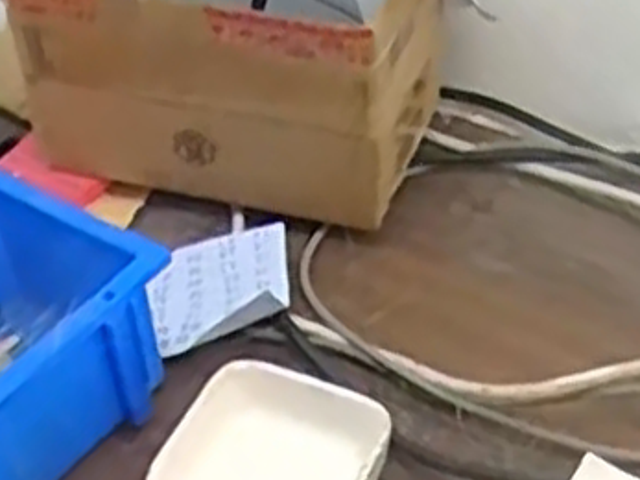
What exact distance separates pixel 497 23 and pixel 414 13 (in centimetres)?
5.7

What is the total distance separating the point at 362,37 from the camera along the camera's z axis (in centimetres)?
54.5

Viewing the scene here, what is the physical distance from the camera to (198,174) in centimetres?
64.4

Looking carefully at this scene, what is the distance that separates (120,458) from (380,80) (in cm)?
21.0

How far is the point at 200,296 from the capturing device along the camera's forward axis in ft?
1.973

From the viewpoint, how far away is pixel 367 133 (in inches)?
22.69

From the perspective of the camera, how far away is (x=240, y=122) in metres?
0.606

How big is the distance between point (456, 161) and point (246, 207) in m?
0.120

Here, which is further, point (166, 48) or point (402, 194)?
point (402, 194)

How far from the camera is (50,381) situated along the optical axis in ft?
1.585

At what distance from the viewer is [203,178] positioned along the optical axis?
25.37 inches

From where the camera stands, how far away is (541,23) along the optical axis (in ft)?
2.085

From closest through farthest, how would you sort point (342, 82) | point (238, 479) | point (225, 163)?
point (238, 479)
point (342, 82)
point (225, 163)

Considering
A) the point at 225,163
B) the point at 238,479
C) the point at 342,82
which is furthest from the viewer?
the point at 225,163

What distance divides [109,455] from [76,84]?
200 millimetres

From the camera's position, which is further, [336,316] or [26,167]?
[26,167]

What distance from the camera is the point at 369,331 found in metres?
0.583

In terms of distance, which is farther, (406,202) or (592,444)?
(406,202)

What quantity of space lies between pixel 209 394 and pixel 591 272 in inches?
8.01

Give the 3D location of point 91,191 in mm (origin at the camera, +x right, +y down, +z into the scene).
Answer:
(-126, -27, 669)

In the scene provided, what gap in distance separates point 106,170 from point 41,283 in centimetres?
8.6

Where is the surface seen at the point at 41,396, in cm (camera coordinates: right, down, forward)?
(-11.1, 6.2, 48.3)

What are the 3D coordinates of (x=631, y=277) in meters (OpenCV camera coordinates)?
(0.152, 0.018, 0.600)
